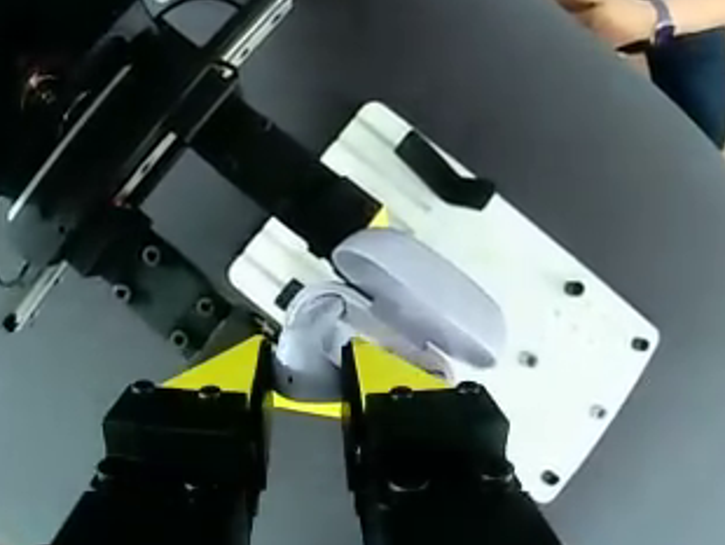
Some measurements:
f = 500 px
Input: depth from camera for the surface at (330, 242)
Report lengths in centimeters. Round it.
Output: ~13 centimeters
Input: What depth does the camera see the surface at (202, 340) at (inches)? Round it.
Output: ~5 inches
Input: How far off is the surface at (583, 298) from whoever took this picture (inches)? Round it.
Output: ~13 inches
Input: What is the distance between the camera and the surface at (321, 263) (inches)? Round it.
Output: ~13 inches
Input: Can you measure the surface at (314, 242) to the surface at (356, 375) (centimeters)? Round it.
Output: ~4 centimeters
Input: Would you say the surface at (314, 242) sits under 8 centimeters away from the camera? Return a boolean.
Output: false
